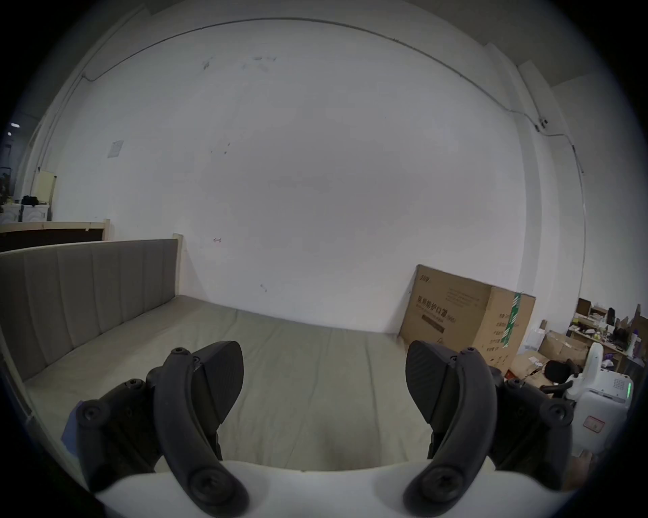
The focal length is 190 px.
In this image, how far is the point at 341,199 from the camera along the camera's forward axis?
107.6 cm

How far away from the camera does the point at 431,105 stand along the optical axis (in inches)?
40.89

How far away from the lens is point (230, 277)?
106.7 centimetres

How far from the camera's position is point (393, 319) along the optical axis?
1.186 meters

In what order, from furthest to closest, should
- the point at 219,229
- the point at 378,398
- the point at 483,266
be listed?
1. the point at 483,266
2. the point at 219,229
3. the point at 378,398

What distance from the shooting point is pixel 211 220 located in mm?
1020

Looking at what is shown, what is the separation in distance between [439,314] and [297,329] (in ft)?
2.528

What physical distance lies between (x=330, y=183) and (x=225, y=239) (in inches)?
27.65

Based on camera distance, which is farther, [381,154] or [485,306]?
[381,154]

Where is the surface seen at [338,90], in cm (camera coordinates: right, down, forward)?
(9.4, -117.3, 98.9)

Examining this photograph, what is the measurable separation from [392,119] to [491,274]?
145.7 cm

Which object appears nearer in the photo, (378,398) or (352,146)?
(378,398)

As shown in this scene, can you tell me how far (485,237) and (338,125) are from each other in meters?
1.380

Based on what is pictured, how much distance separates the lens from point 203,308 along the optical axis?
945mm

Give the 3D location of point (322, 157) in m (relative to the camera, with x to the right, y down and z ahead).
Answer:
(-0.011, -0.607, 1.039)

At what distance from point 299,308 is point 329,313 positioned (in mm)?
185

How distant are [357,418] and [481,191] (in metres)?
1.694

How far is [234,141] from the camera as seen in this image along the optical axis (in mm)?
978

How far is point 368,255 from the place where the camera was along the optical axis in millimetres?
1124

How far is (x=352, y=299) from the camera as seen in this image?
3.754ft

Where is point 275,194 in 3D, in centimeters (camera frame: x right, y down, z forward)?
(-27.9, -37.9, 104.1)

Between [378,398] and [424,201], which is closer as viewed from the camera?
[378,398]

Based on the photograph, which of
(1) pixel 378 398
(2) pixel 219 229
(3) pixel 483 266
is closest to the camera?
(1) pixel 378 398
